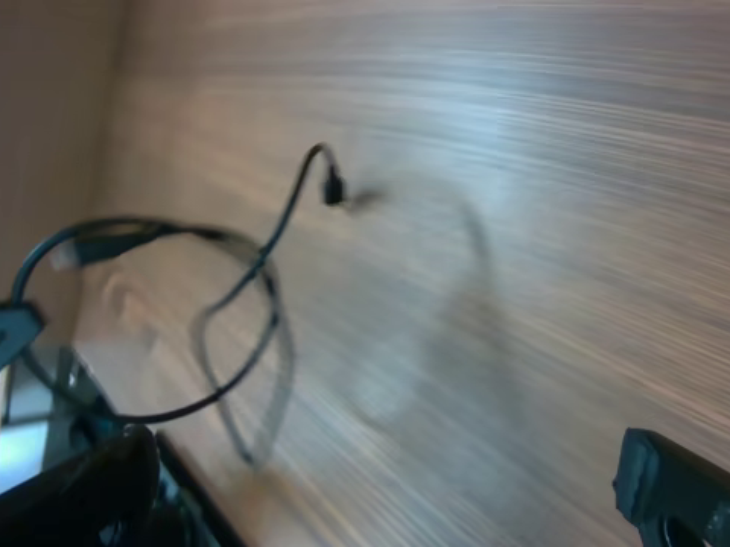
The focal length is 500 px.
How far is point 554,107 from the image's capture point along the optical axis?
30.4 cm

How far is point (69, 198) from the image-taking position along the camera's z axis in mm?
879

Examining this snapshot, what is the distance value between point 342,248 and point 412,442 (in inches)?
6.85

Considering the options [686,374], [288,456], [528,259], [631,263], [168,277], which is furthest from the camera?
[168,277]

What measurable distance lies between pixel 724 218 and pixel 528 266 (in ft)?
0.364

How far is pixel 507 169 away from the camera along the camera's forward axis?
1.073ft

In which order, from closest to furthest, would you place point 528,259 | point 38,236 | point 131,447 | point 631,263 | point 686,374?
point 131,447
point 686,374
point 631,263
point 528,259
point 38,236

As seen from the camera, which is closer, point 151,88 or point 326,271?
point 326,271

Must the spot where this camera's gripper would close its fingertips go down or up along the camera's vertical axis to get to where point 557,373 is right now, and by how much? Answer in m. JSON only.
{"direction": "down", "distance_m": 0.027}

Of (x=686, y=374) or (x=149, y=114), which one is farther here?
(x=149, y=114)

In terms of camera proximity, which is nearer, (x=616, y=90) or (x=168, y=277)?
(x=616, y=90)

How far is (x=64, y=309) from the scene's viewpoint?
0.944 meters

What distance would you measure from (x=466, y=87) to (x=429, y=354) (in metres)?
0.198

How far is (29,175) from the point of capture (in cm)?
82.9

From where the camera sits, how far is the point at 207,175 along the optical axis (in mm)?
613

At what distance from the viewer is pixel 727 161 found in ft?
0.782

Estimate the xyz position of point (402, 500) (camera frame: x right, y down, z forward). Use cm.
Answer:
(3.0, 17.9, 38.6)

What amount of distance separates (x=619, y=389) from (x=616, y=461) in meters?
0.041

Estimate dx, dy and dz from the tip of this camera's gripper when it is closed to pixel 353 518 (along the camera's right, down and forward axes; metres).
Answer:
(-0.015, 0.177, 0.330)

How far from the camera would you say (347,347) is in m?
0.433

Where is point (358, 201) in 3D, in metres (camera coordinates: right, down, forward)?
(-0.005, -0.062, 0.427)

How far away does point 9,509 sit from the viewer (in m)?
0.065

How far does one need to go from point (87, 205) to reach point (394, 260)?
0.732 meters

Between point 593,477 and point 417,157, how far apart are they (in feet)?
0.828

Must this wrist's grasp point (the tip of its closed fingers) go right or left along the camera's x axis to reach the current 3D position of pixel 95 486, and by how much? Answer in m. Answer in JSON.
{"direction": "left", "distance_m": 0.047}

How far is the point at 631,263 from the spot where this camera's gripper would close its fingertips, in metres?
0.232

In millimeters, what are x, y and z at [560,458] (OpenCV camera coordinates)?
(121, 114, 297)
